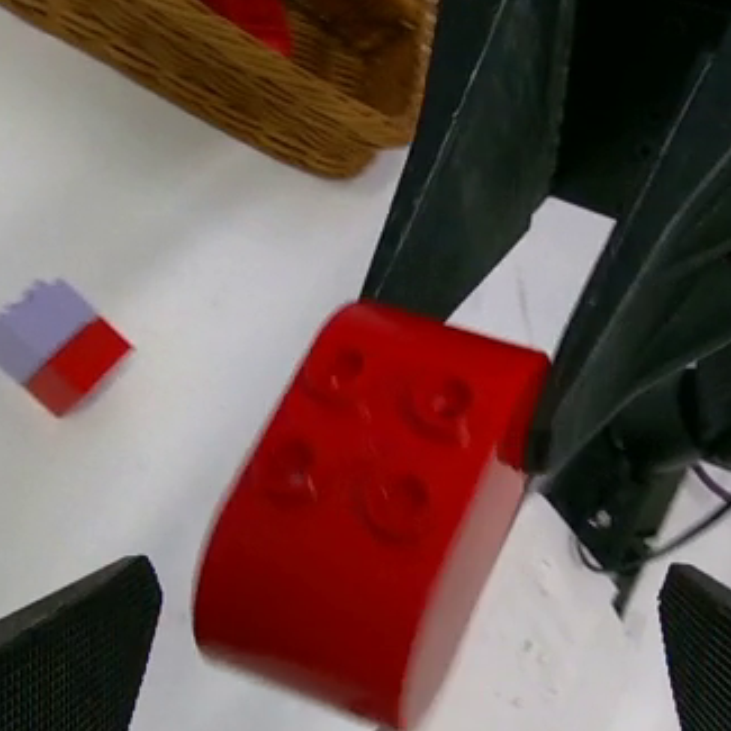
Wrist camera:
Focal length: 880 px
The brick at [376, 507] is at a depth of eleven centimetres.
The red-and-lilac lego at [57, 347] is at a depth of thirty-three centimetres.
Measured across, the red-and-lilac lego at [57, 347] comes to four centimetres.
